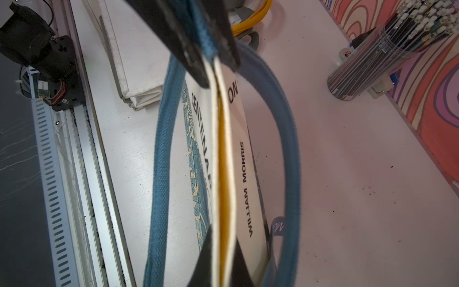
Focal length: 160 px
Edge to edge, the pencil cup seen at column 373, row 61 spans 80 millimetres.
Seen from the camera, the pencil cup seen at column 373, row 61 lies at a depth of 312 millimetres.
